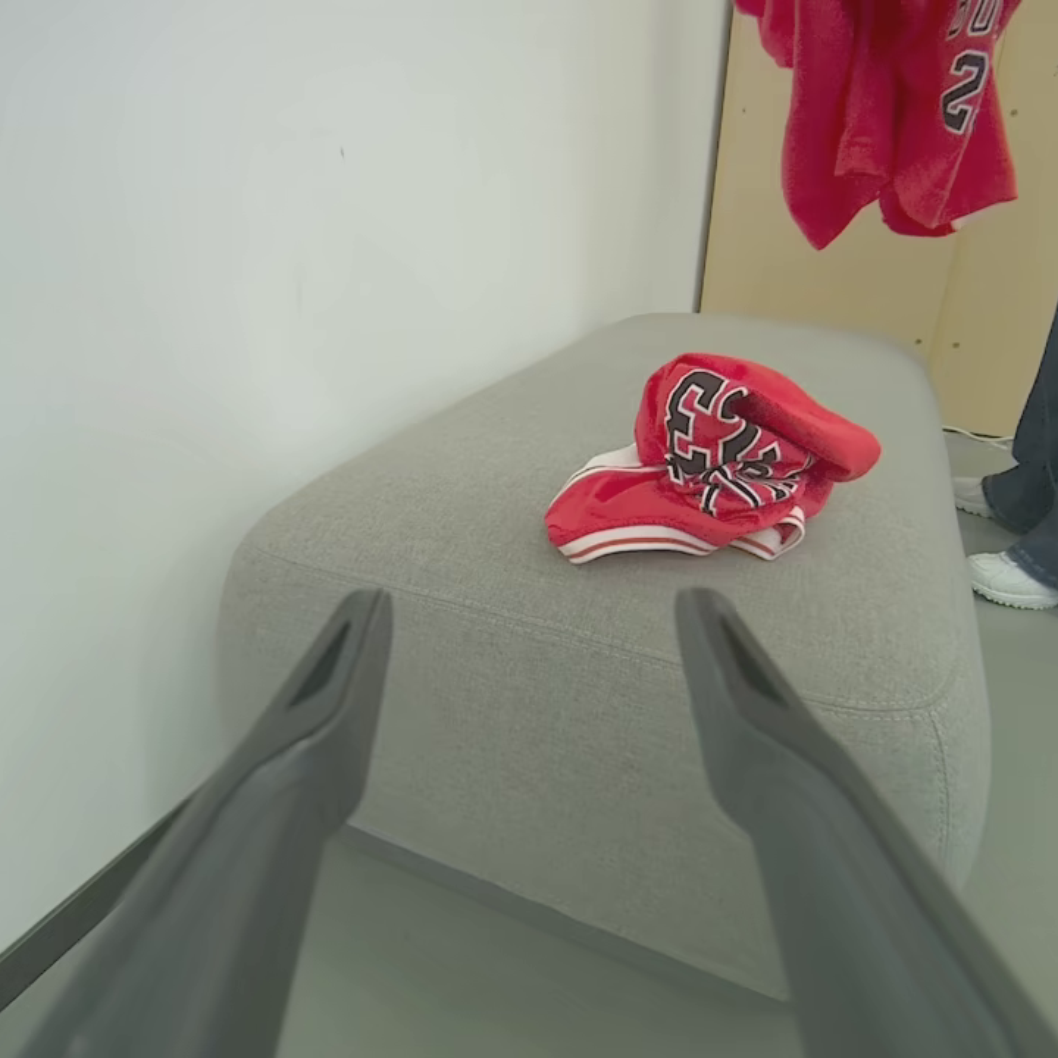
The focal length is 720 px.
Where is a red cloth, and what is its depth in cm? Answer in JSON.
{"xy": [741, 453], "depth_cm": 44.0}
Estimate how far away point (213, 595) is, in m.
0.65
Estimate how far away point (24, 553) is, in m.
0.49
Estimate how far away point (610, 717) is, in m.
0.43
